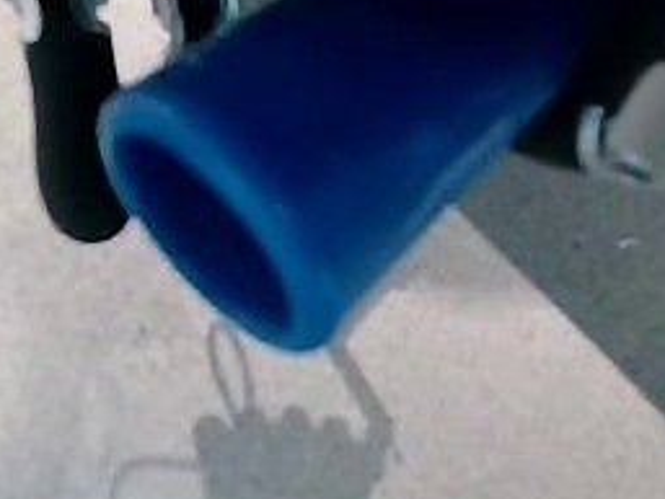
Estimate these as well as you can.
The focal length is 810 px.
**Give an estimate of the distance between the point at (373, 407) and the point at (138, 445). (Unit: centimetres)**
about 11.8 cm

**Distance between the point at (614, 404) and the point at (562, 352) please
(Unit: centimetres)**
about 3.9 cm

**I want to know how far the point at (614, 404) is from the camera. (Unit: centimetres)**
about 44.4 cm

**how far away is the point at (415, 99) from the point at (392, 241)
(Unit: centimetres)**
about 1.4 cm

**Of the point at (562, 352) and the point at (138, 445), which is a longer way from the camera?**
the point at (562, 352)

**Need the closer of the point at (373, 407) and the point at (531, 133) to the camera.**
the point at (531, 133)

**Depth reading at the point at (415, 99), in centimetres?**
about 8.1 cm

